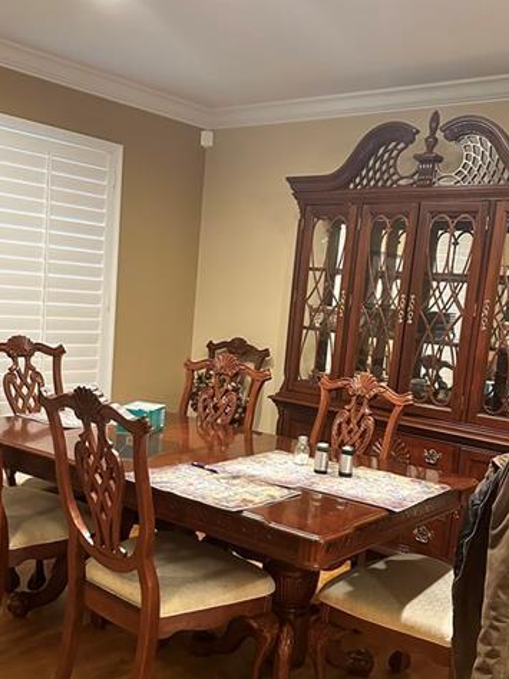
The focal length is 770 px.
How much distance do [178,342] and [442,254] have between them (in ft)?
6.57

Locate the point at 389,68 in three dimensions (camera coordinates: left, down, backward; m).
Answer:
(-0.66, -1.31, -3.91)

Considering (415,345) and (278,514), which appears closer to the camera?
(278,514)

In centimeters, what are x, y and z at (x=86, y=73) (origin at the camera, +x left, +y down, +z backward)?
(92, -144, -433)

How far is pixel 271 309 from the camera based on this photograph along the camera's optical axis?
4.90m

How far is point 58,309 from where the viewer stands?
4446 mm

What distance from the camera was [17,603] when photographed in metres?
3.04

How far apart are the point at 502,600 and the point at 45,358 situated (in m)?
3.23

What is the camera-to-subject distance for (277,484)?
2507 millimetres

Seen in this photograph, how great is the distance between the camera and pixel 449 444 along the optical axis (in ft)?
12.2

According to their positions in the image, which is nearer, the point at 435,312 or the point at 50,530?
the point at 50,530

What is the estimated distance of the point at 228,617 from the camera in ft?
7.43

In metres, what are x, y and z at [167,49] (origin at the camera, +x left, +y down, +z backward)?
(0.43, -1.39, -3.87)

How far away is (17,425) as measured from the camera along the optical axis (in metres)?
3.16

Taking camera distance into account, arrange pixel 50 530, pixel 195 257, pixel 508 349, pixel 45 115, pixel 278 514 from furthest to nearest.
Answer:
pixel 195 257
pixel 45 115
pixel 508 349
pixel 50 530
pixel 278 514

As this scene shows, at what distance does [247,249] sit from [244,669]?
9.52 ft

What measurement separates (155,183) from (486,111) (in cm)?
201

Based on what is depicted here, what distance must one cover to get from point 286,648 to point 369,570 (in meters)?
0.38

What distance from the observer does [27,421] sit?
3277 millimetres

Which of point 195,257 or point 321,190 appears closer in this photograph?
point 321,190

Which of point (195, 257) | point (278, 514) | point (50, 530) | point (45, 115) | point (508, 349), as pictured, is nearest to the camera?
point (278, 514)

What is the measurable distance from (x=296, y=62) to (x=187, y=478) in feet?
7.71

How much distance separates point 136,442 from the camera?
6.71ft
